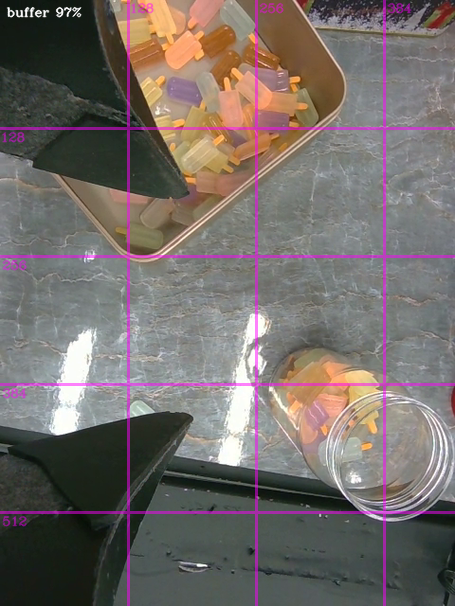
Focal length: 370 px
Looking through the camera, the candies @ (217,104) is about 27.4 cm away.
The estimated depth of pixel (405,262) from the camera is 31.0 cm.
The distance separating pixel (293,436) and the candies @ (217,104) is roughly 24.1 cm.
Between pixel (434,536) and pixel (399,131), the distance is 35.4 cm.
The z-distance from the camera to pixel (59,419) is 28.3 cm.
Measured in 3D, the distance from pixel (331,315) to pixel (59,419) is 22.9 cm.
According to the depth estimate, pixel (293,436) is 23.5 cm from the camera.
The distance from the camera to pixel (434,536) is 33.0 cm.
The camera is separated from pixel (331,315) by 30.5 cm.
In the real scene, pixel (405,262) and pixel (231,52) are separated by 21.4 cm, point to point.
